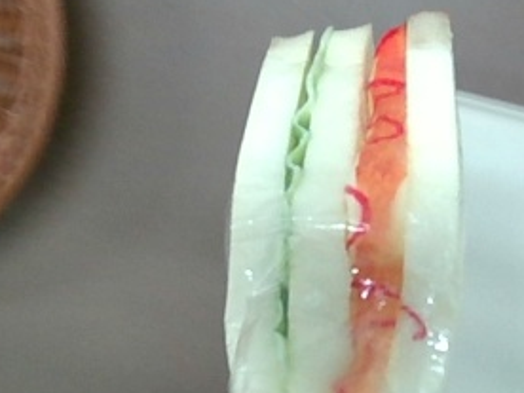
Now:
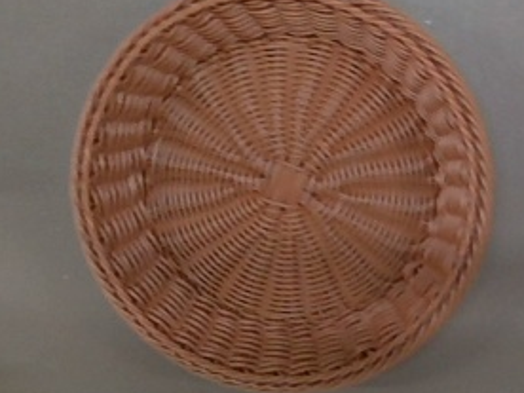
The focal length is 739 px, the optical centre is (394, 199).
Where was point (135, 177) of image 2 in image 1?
out of view
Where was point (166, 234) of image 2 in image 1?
out of view
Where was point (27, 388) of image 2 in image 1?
out of view
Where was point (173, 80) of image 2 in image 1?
out of view
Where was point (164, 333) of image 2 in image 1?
out of view
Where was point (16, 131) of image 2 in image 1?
out of view
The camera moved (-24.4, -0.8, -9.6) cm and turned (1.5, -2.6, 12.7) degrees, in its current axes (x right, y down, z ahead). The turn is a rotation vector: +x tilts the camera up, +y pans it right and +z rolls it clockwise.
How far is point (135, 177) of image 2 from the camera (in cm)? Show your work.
Same point in image 1: out of view, so can't triangulate
Depth by eye ~ 54.3 cm
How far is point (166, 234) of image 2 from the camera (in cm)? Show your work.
Same point in image 1: out of view, so can't triangulate
Depth by eye ~ 55.8 cm
